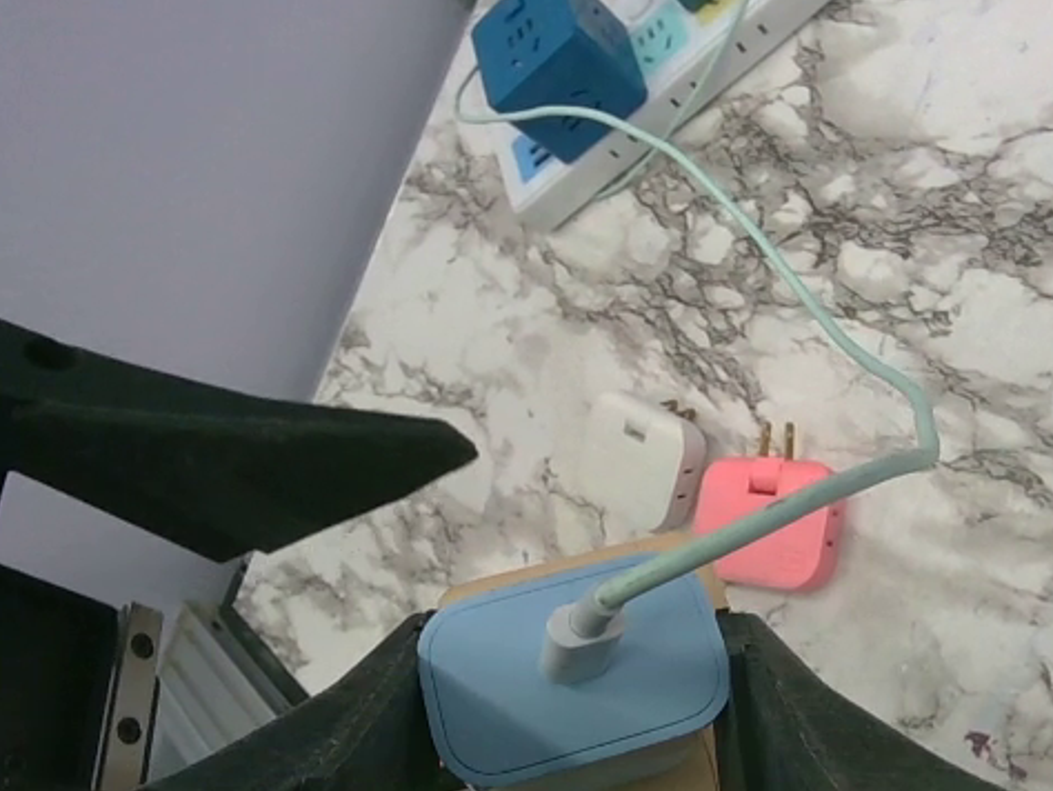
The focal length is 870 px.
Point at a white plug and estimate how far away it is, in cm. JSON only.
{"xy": [640, 461], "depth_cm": 41.6}
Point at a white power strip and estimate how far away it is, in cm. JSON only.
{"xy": [676, 38], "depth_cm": 44.0}
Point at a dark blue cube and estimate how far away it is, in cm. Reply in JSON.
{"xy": [552, 47], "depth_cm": 40.4}
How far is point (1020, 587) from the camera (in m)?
0.33
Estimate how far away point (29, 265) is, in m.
0.54
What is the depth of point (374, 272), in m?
0.63
